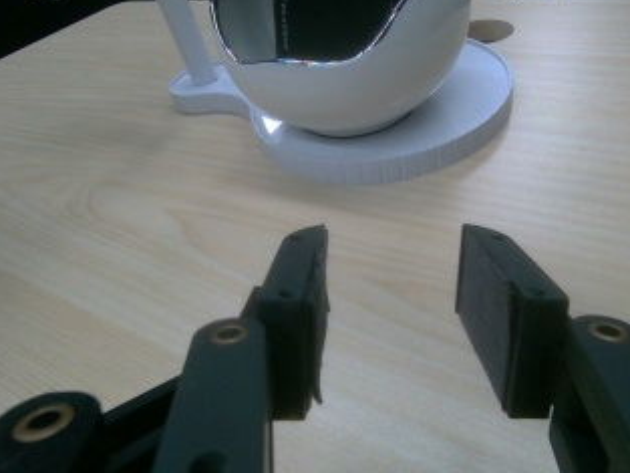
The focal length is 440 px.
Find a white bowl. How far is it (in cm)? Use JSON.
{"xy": [335, 95], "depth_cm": 20.2}
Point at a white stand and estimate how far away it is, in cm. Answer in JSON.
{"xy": [455, 121], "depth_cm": 23.8}
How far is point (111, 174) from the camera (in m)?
0.290
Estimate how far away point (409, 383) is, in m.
0.153
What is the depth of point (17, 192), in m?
0.294
